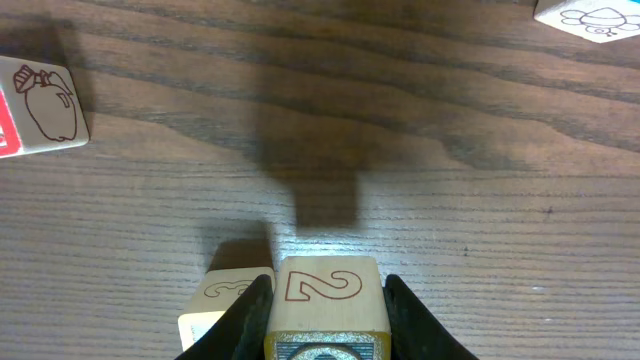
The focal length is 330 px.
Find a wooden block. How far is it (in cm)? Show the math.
Pixel: (225, 283)
Edges: (179, 324), (259, 267)
Span in the image = sqrt((259 - 179)^2 + (324 - 267)^2) = 98 px
True span: about 3.6 cm
Distance from the camera = focal length * true span / span in the image = 330 * 3.6 / 98 = 12.1 cm
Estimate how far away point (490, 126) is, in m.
0.127
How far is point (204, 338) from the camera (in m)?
0.060
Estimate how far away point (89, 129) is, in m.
0.125
